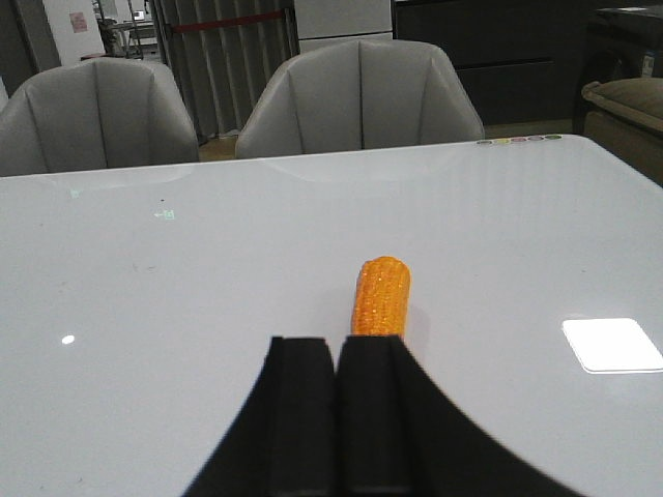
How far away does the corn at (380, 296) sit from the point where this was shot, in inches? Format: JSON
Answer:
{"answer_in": 15.6}
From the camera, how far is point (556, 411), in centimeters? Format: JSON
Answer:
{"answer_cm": 33.5}
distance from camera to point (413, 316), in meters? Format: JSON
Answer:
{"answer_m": 0.439}
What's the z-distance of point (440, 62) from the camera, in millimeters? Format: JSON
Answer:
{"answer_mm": 969}
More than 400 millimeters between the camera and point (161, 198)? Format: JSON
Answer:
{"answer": true}
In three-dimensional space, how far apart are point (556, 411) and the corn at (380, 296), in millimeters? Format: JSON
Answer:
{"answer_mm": 141}
